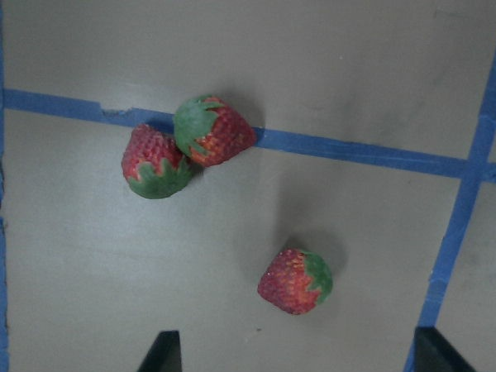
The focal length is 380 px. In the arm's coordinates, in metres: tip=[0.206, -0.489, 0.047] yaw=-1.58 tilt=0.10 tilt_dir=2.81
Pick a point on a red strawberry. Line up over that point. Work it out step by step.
Red strawberry: pixel (296, 281)
Spot straight below the gripper: (293, 310)
Gap right in the picture ≈ 0.002 m
Gap up in the picture ≈ 0.015 m
Picture right, in the arm's axes = (cos(yaw), sin(yaw)) = (cos(-1.58), sin(-1.58)) = (-0.009, -1.000)
Picture up, in the arm's axes = (-sin(yaw), cos(yaw)) = (1.000, -0.009)
Move = gap right × picture right + gap up × picture up = 0.002 × (-0.009, -1.000) + 0.015 × (1.000, -0.009) = (0.015, -0.002) m
Goal = tip + move = (0.206, -0.489) + (0.015, -0.002) = (0.221, -0.491) m
Distance to move = √(0.015² + (-0.002)²) = 0.015 m
Lined up before the move (within 0.02 m)? 0.015 < 0.02, so yes
